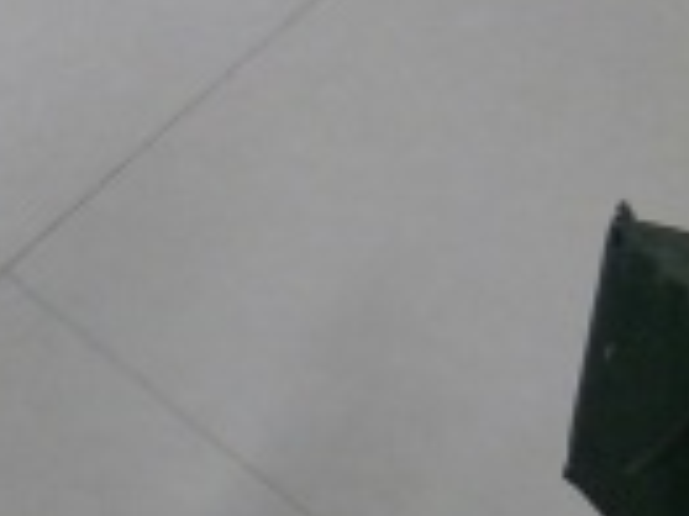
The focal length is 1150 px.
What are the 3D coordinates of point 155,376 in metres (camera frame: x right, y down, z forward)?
(-0.027, 0.017, 0.162)

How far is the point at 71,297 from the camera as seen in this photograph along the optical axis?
169mm

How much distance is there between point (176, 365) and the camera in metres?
0.163

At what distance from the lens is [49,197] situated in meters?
0.179

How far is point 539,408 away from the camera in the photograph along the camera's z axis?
0.162 metres

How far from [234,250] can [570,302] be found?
0.050 meters

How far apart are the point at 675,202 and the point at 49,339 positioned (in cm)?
9.6

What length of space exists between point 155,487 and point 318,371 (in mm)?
29

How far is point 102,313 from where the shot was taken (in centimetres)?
16.8

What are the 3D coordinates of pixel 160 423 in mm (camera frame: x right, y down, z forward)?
(-26, 23, 157)

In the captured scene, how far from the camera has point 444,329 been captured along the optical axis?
16.9 cm

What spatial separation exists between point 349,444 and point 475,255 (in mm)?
37

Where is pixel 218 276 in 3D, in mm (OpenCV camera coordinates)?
(-19, 3, 172)

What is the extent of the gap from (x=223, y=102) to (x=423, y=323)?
5.2 cm

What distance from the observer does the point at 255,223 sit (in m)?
0.178

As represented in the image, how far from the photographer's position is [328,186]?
0.182 m

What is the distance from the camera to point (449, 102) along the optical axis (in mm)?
193
